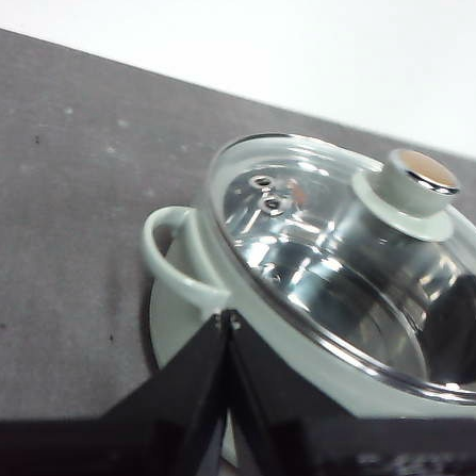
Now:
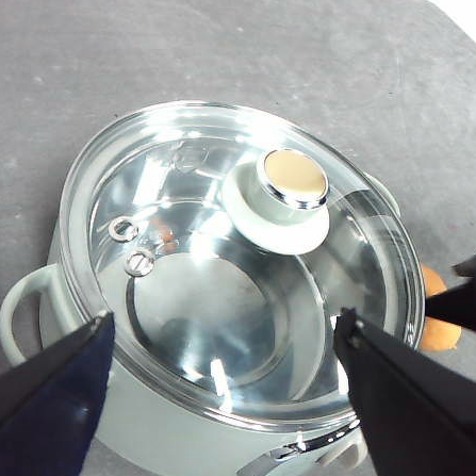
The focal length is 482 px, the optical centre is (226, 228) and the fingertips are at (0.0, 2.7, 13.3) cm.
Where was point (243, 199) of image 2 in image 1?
[374, 193]
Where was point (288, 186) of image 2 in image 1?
[422, 174]
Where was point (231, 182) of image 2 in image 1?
[363, 180]
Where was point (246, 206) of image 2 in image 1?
[378, 197]
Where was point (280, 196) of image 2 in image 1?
[415, 177]
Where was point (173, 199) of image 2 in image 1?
[289, 238]
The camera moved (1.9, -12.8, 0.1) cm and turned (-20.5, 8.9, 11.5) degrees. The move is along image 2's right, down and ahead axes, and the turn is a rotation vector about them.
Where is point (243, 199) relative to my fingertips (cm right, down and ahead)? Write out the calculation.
In image 1: (374, 193)
Lens distortion: small
Corrected for the turn = (374, 193) rotated by (20.5, -8.9, -11.5) degrees = (277, -12)
Shift in y = -12 - 199 = -211 px
Pixels from centre = -12 - 228 = -240 px
Depth = (focal length * move down - pixels from centre * move ahead) / shift = (482 * (-12.8) - (-240) * 0.1) / (-211) = (-6169.6 - (-24)) / (-211) = -6145.6 / (-211) = 29.1 cm
Right of the camera = (x - centre x) * depth / focal length = (243 - 226) * 29.1 / 482 = 1.0 cm
Down from the camera = (y - centre y) * depth / focal length = (199 - 228) * 29.1 / 482 = -1.8 cm
Offset = (right, down, depth) - fingertips = (1.0, -1.8, 29.1) - (0.0, 2.7, 13.3) = (1.0, -4.5, 15.8) cm
Between the fingers? no
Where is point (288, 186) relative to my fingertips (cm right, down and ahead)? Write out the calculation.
In image 1: (422, 174)
Lens distortion: small
Corrected for the turn = (422, 174) rotated by (20.5, -8.9, -11.5) degrees = (324, -43)
Shift in y = -43 - 186 = -229 px
Pixels from centre = -43 - 228 = -271 px
Depth = (focal length * move down - pixels from centre * move ahead) / shift = (482 * (-12.8) - (-271) * 0.1) / (-229) = (-6169.6 - (-27.1)) / (-229) = -6142.5 / (-229) = 26.8 cm
Right of the camera = (x - centre x) * depth / focal length = (288 - 226) * 26.8 / 482 = 3.4 cm
Down from the camera = (y - centre y) * depth / focal length = (186 - 228) * 26.8 / 482 = -2.3 cm
Offset = (right, down, depth) - fingertips = (3.4, -2.3, 26.8) - (0.0, 2.7, 13.3) = (3.4, -5.0, 13.5) cm
Between the fingers? no
